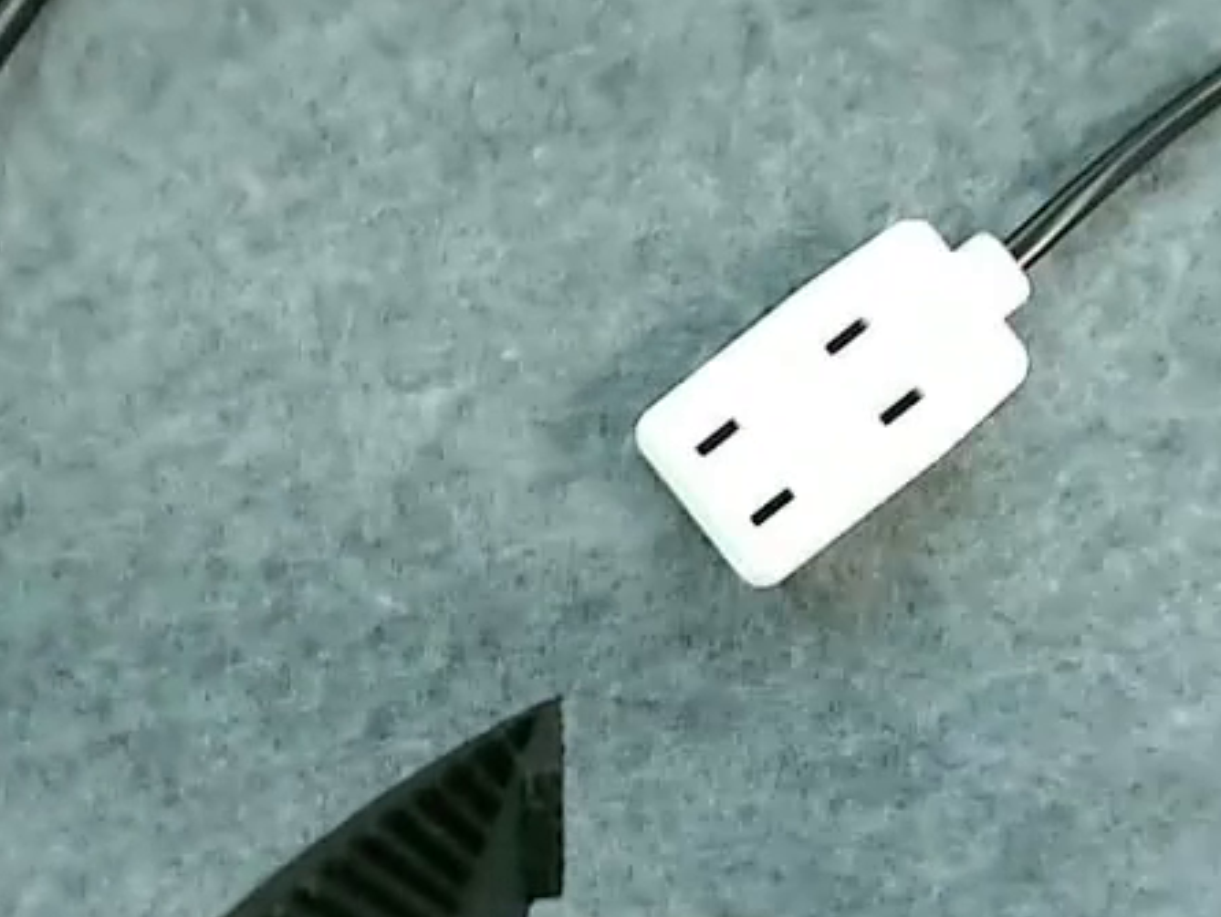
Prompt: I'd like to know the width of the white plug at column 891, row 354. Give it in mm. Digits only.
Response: 29

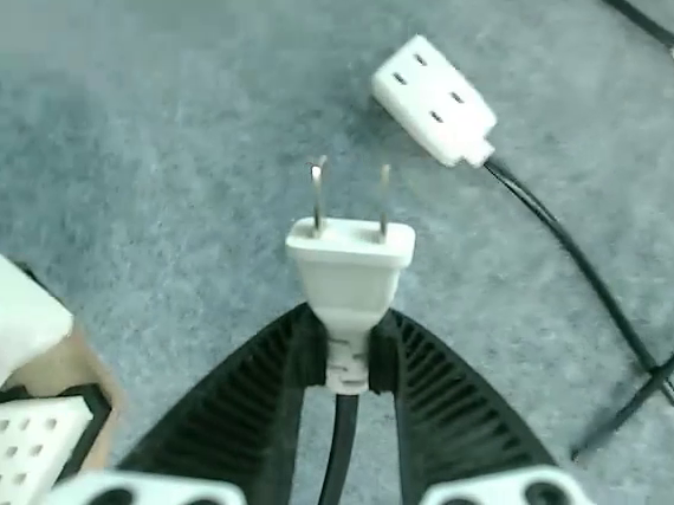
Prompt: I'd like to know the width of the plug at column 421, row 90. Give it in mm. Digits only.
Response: 32

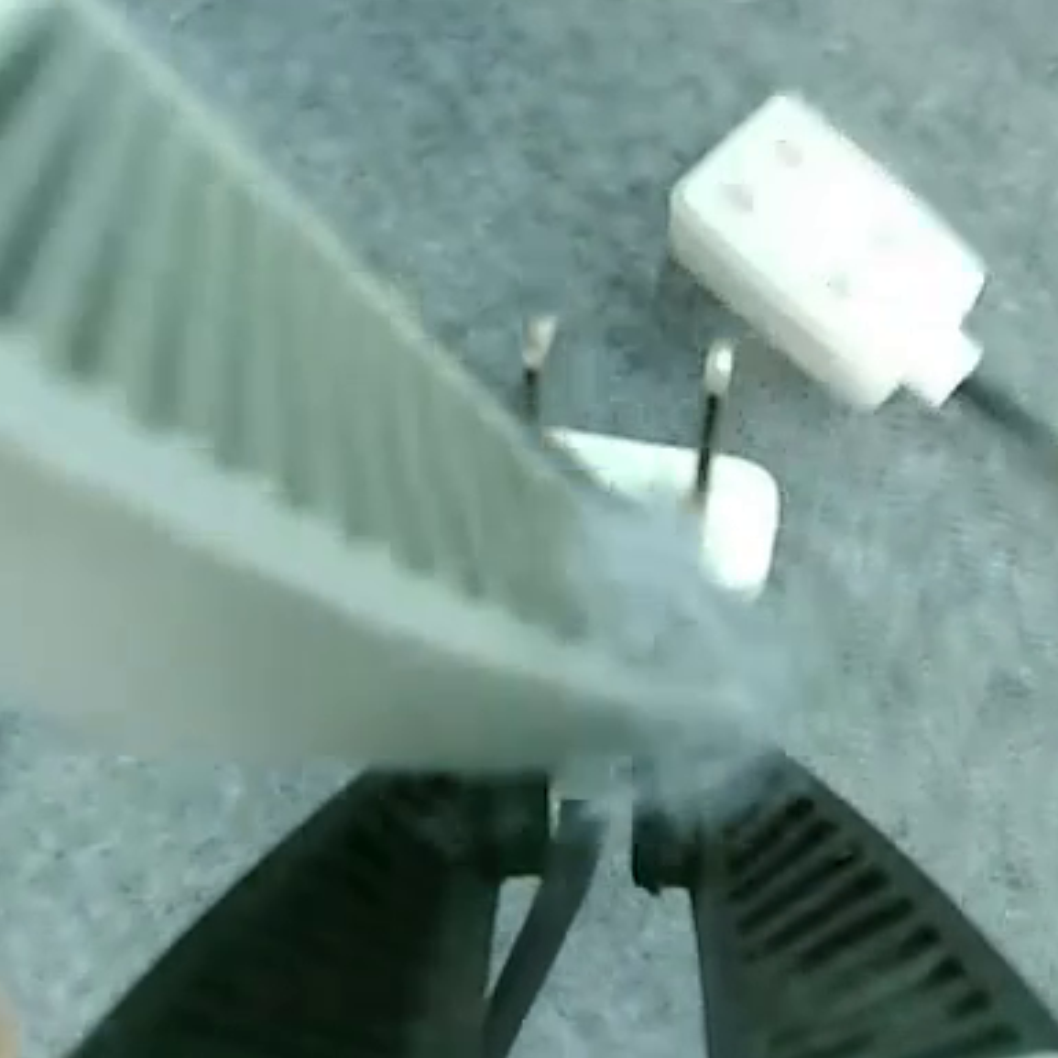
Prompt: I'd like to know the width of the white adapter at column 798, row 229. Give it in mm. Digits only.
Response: 33

